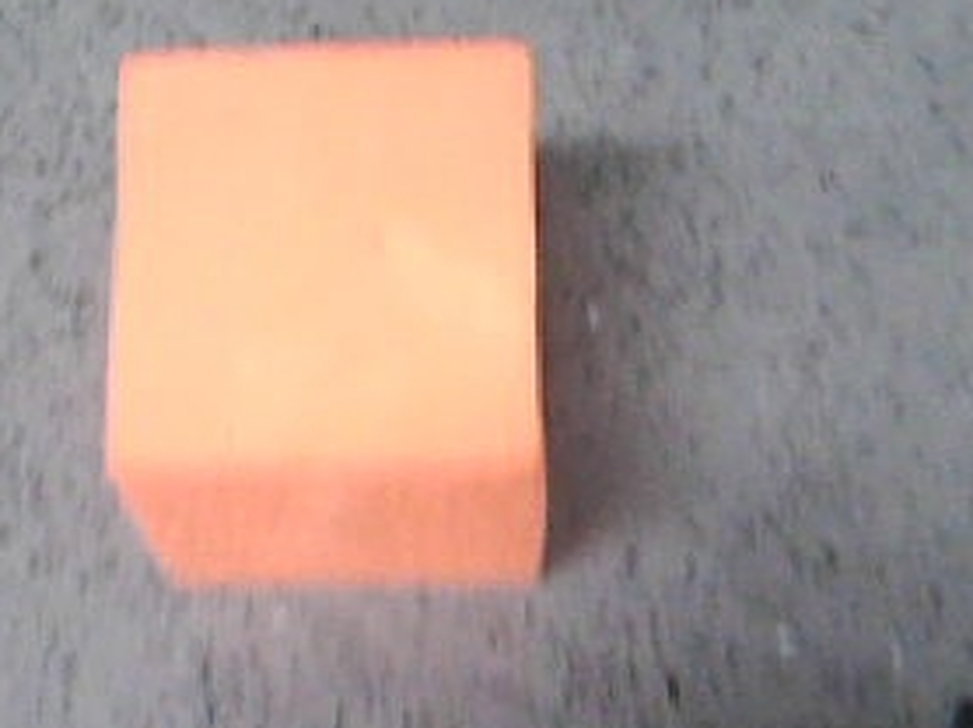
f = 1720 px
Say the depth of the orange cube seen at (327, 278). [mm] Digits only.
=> 234
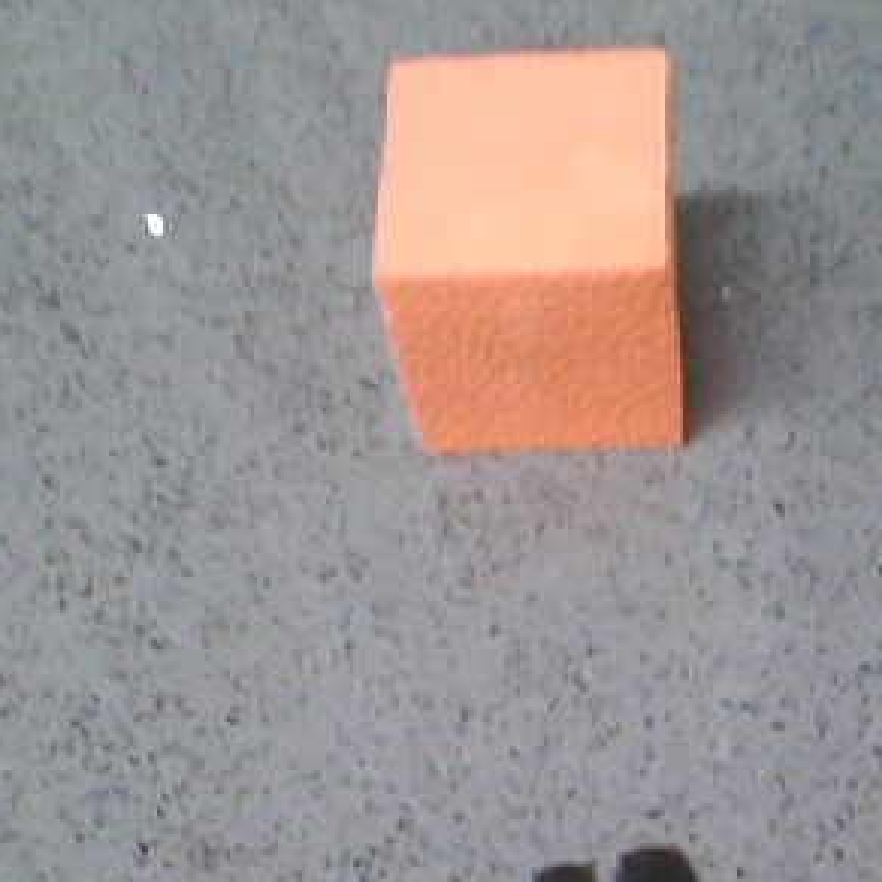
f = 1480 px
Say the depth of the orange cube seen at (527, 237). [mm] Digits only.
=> 288
